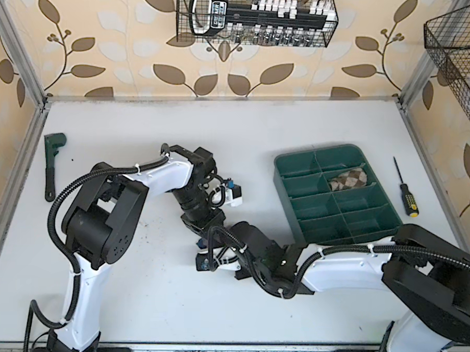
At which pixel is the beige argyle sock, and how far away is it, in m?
(355, 177), 0.960 m
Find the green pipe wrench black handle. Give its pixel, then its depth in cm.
(52, 140), 110.7 cm
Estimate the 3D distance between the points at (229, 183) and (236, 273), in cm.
20.0
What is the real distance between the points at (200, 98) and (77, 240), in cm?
77.2
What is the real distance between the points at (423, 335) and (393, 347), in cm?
11.3
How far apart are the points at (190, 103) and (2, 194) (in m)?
0.605
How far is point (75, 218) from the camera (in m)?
0.563
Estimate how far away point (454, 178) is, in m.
1.053
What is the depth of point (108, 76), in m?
1.190
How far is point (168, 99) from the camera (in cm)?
123.5
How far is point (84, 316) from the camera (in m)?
0.611
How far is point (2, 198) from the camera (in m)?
1.056
